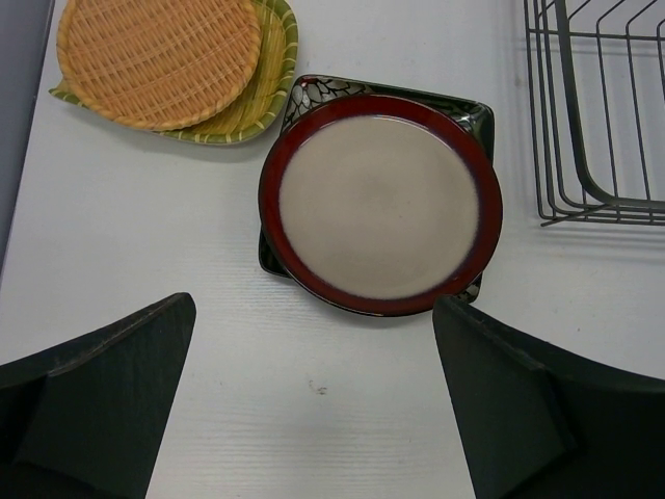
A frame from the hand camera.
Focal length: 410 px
Which side of the fingers is the dish rack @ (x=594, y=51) on, and how far over? Measure in mm. No need to be exact. right: 276 mm
Determine whether the orange woven plate @ (x=156, y=64) is within 700 mm of the end-effector fingertips. yes
Along the direction of approach, how far does the red-rimmed cream plate @ (x=379, y=194) lie ahead of the tips? Measure in mm. No need to be exact. 183 mm
What's the left-right separation from the fingertips to the red-rimmed cream plate @ (x=379, y=194)? Measure in mm. No need to be exact. right: 49 mm
Would the hand remain short of the dish rack following a 660 mm forward move along its axis? no
